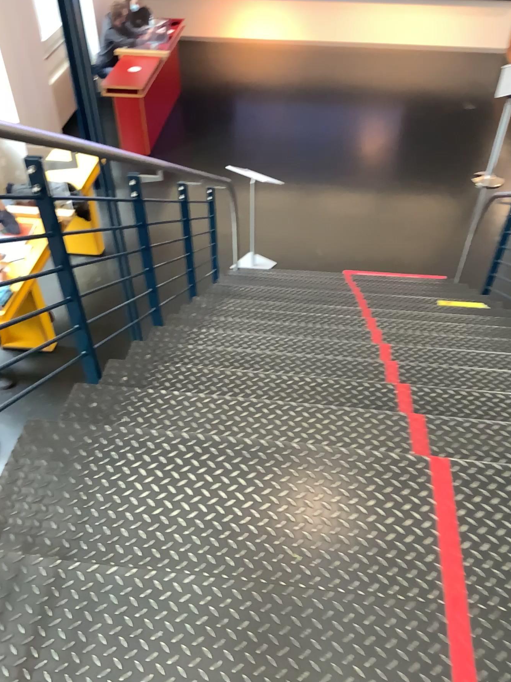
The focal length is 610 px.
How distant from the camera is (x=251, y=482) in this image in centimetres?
159

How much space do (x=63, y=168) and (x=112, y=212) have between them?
0.63 meters

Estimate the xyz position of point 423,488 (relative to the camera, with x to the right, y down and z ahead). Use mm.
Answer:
(434, 380, 1586)

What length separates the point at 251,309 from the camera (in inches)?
147

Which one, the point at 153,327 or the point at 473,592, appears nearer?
the point at 473,592

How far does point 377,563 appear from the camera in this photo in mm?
1418

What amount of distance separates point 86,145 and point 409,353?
1.73m

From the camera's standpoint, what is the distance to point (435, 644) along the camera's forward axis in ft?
4.25

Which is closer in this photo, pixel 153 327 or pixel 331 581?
pixel 331 581

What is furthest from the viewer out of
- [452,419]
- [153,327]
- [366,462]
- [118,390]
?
[153,327]

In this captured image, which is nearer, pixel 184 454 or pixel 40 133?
pixel 40 133

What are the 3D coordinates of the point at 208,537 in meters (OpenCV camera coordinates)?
(-0.11, 0.47, 1.47)

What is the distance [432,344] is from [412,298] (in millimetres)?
1595

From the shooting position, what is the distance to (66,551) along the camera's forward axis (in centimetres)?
144

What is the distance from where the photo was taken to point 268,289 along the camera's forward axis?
452 cm

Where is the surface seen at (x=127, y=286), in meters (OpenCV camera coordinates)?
(-0.60, -0.25, 2.87)

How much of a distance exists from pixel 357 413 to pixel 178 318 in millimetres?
1665

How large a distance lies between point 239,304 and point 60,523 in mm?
2542

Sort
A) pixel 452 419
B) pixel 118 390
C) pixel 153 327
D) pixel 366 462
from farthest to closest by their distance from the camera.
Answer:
pixel 153 327
pixel 118 390
pixel 452 419
pixel 366 462

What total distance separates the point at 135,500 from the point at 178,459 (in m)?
0.18

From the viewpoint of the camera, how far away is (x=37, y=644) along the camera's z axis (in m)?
1.29

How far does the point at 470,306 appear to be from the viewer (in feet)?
14.3

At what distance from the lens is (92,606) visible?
1.35 metres
